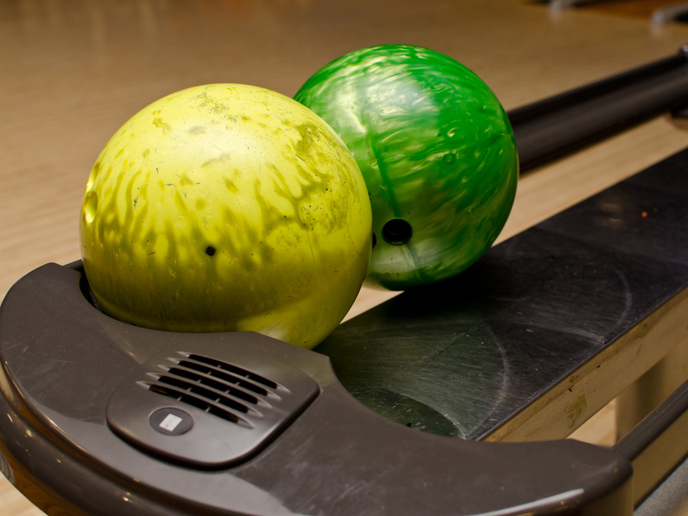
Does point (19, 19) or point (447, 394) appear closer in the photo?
point (447, 394)

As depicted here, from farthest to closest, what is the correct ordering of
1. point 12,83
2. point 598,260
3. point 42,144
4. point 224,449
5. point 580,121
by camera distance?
point 12,83
point 42,144
point 580,121
point 598,260
point 224,449

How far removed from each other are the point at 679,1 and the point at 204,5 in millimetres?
4170

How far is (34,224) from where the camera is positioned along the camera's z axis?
2.11 m

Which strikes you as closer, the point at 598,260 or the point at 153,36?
the point at 598,260

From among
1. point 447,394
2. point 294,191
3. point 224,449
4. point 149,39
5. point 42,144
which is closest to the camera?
point 224,449

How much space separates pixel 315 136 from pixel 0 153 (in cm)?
244

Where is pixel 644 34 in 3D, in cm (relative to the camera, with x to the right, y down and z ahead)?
(203, -151, 480)

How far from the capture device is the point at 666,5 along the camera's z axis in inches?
239

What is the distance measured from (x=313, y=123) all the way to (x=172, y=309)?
0.19 meters

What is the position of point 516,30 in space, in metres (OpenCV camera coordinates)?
(1.21, -1.59, 4.98)

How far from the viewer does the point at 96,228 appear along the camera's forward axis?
1.83 ft

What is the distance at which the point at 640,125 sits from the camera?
135cm

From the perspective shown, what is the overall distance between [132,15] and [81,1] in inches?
34.9

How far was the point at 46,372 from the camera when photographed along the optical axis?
521 mm

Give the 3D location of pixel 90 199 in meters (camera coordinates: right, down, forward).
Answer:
(-0.20, -0.05, 0.57)

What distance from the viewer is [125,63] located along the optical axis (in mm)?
3994

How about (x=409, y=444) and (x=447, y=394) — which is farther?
(x=447, y=394)

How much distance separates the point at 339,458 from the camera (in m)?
0.44

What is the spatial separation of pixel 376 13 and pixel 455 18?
638 mm

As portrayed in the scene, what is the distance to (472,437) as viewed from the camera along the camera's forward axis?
597 millimetres

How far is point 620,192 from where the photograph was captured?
112 cm

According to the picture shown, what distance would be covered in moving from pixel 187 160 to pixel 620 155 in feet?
8.24
